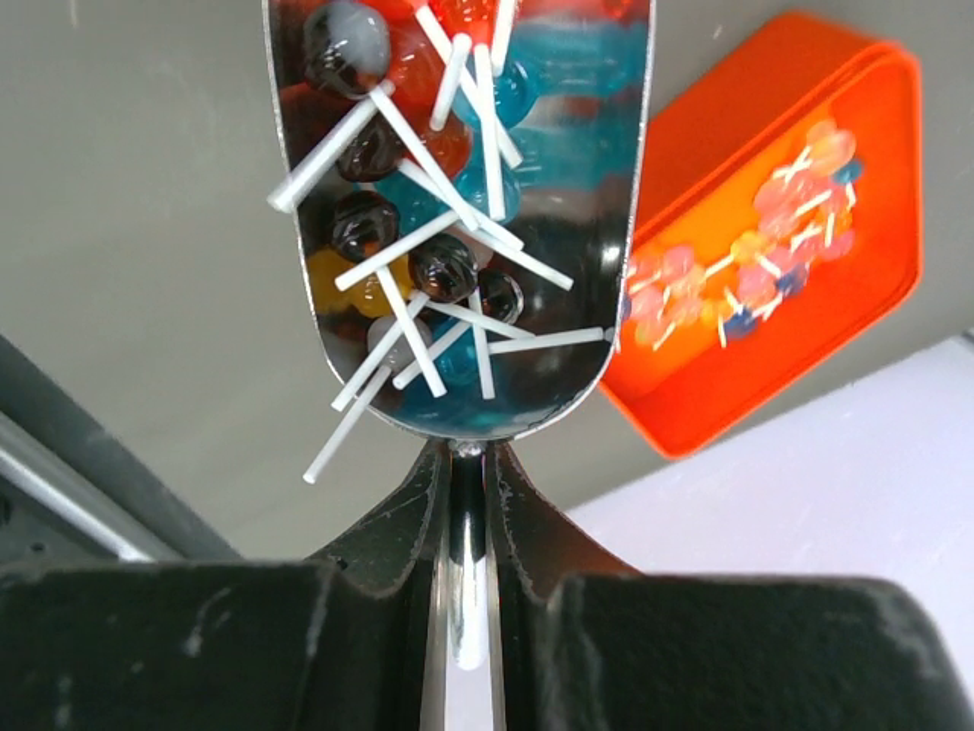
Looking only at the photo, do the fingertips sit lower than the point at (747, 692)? no
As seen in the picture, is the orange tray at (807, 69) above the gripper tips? yes
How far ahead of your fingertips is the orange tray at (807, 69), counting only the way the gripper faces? around 168 mm
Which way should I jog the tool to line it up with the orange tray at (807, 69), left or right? right
